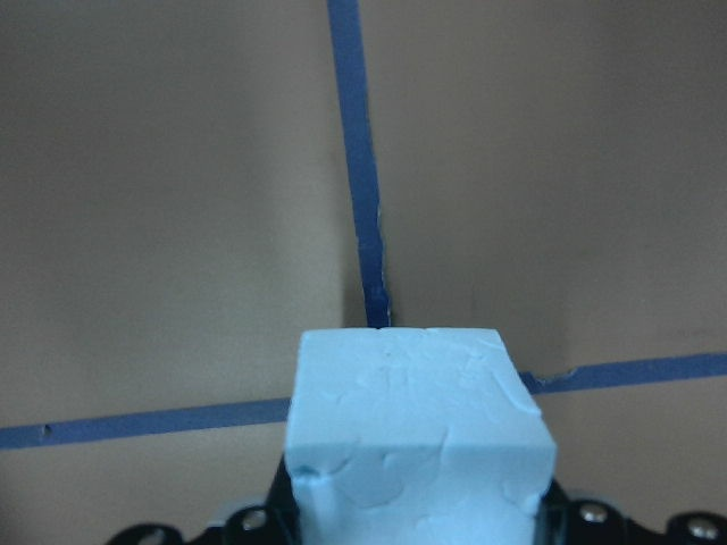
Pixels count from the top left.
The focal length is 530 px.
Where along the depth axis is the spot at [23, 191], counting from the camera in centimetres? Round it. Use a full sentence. The spot at [23, 191] lies at roughly 19 cm from the camera.
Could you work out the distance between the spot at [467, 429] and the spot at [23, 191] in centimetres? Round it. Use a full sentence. Measured in 3D, the distance from the spot at [467, 429] to the spot at [23, 191] is 17 cm.
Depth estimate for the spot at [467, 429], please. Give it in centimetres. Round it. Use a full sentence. Looking through the camera, the spot at [467, 429] is about 12 cm away.
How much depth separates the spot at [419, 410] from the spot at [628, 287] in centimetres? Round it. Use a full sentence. The depth of the spot at [628, 287] exceeds that of the spot at [419, 410] by 6 cm.
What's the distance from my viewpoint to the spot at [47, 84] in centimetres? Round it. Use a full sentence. Along the camera's viewing axis, the spot at [47, 84] is 18 cm out.
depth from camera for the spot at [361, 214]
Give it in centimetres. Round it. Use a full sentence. In camera coordinates, the spot at [361, 214] has a depth of 19 cm.
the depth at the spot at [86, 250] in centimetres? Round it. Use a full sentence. In camera coordinates, the spot at [86, 250] has a depth of 19 cm.
